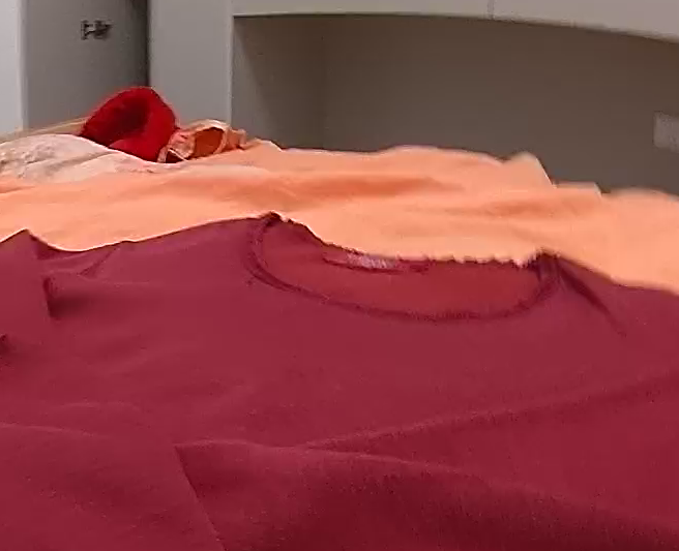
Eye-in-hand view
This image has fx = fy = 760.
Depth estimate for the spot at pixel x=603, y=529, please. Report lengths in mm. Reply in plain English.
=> The spot at pixel x=603, y=529 lies at roughly 167 mm from the camera.
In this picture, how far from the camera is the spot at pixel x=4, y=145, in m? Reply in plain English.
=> The depth of the spot at pixel x=4, y=145 is 1.073 m.
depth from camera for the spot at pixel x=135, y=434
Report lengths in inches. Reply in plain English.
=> From where the picture was taken, the spot at pixel x=135, y=434 is about 7.5 in away.
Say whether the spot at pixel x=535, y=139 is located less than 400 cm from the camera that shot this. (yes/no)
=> Yes
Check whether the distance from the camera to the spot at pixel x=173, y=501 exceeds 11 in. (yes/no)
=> No
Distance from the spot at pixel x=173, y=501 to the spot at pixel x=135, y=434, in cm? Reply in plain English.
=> The segment joining the spot at pixel x=135, y=434 and the spot at pixel x=173, y=501 has a length of 3.5 cm.
